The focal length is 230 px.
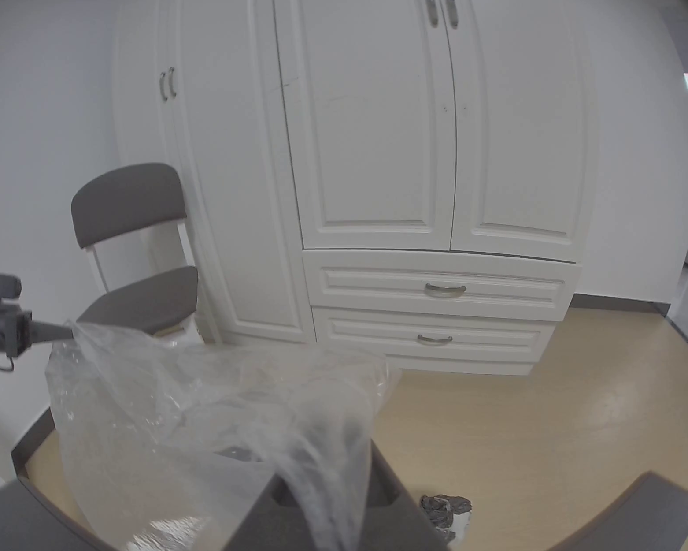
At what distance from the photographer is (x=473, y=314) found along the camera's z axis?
1.960ft

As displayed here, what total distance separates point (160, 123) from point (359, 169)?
2.311 feet

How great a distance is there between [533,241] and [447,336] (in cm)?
36.3

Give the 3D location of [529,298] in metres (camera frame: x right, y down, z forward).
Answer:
(0.521, 0.051, 0.540)

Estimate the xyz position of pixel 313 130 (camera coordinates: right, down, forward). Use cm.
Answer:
(-7.0, -35.6, 51.2)

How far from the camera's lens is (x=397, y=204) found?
0.548m

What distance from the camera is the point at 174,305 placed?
0.401 metres

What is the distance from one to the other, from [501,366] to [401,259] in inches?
21.05

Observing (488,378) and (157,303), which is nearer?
(157,303)

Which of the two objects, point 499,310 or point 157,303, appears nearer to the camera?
point 157,303

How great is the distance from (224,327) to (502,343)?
1052mm

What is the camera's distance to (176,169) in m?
0.622

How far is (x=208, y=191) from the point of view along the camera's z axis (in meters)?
0.635

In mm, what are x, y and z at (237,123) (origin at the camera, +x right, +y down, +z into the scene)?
(-282, -424, 531)

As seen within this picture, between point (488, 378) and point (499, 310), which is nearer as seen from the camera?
point (499, 310)

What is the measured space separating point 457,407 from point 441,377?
13.0cm

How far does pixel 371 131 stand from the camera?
0.489 m

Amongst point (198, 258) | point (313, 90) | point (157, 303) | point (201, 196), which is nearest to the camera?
point (157, 303)

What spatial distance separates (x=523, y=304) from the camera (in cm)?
54.7

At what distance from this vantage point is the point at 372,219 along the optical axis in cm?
57.8

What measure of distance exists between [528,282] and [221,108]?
963 mm

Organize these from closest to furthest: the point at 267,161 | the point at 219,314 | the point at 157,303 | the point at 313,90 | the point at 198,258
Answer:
the point at 157,303, the point at 313,90, the point at 267,161, the point at 198,258, the point at 219,314

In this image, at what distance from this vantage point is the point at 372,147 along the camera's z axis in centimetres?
50.4
